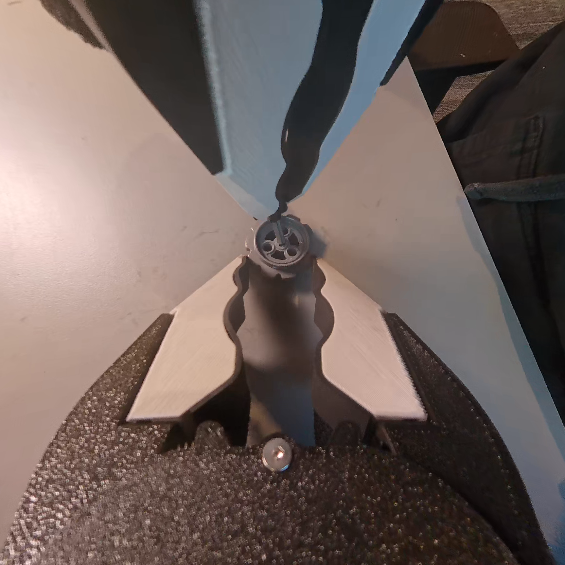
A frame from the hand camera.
Between the surface at column 106, row 315 and the surface at column 7, row 118, which is at greater depth? Answer in a sentence. The surface at column 7, row 118 is further away.
Does the surface at column 277, row 121 sit beyond the 3 centimetres mark from the camera? Yes.
Distance, the surface at column 7, row 118 to the surface at column 183, row 432? Tell me briefly. Close to 22.7 centimetres.
How far off is the surface at column 520, row 252 from the surface at column 106, row 315? Answer in a sentence. My estimate is 23.9 centimetres.
which is nearer, the surface at column 183, row 432 or the surface at column 117, row 233
Tell me briefly. The surface at column 183, row 432, I think.
